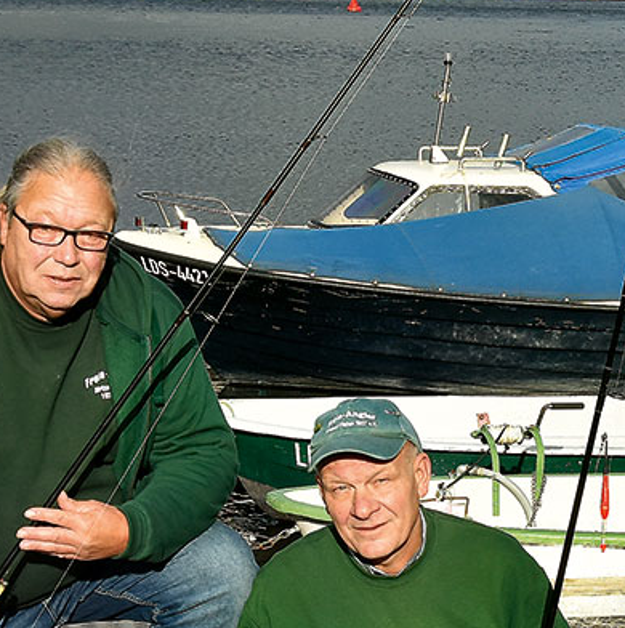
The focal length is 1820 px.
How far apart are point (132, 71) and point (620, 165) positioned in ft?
126

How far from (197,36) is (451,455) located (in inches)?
2415

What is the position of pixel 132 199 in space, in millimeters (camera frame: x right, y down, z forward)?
(-2588, -1640, 26656)

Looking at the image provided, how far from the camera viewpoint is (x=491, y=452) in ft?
30.5

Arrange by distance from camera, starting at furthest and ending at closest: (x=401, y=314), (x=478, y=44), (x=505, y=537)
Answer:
(x=478, y=44)
(x=401, y=314)
(x=505, y=537)

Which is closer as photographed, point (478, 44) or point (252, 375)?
point (252, 375)

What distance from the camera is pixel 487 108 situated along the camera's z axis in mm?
40310

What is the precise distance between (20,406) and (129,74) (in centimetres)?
4727

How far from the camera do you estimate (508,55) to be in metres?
59.2

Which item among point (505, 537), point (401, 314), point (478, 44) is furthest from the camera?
point (478, 44)

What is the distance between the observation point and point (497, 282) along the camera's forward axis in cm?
1356

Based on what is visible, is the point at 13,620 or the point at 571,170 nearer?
the point at 13,620

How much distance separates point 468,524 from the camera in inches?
151

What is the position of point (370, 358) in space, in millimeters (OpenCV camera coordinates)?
(448, 337, 13978)

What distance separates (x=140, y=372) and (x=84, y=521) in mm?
381

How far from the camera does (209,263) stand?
48.0ft

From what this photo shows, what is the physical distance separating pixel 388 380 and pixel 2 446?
10.0 meters

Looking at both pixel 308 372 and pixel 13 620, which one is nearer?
pixel 13 620

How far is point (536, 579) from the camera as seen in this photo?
3.78 metres

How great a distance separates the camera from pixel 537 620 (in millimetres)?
3751

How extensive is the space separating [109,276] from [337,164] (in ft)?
85.4

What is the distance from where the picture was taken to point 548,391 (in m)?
13.8

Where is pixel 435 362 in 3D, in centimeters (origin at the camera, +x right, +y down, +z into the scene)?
(93, 37, 1385)
